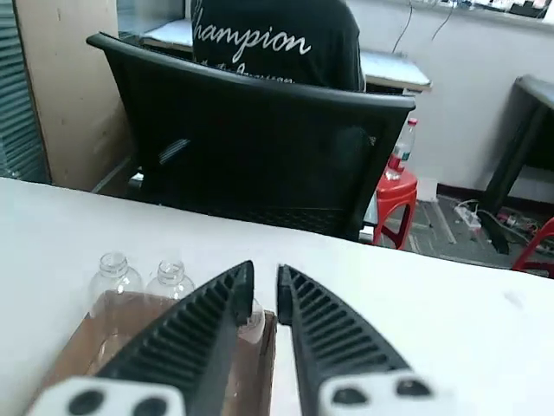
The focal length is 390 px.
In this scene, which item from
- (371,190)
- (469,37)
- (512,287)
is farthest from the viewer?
(469,37)

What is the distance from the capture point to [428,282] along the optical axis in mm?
507

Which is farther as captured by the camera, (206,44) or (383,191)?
(383,191)

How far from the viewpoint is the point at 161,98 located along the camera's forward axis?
592mm

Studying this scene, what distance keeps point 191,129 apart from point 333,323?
0.575 m

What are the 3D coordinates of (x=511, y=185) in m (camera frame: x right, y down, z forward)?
(1.153, -0.115, 2.007)

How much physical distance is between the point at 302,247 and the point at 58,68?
2.971 ft

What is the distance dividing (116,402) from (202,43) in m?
0.848

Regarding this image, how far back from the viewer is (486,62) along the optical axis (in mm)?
1875

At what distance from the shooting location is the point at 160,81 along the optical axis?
1.849 feet

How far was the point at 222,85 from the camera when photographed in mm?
526

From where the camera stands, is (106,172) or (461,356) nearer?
(461,356)

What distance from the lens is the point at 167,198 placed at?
0.774m

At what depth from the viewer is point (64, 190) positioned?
1.877 feet

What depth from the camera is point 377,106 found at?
522 millimetres

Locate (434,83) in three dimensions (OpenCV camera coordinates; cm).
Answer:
(73.4, -61.8, 194.1)

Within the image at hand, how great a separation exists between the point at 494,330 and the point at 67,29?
1.170 m

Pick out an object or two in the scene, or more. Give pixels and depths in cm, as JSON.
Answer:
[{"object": "black office chair", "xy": [260, 148], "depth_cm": 63.3}, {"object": "box", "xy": [81, 346], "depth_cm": 32.0}]
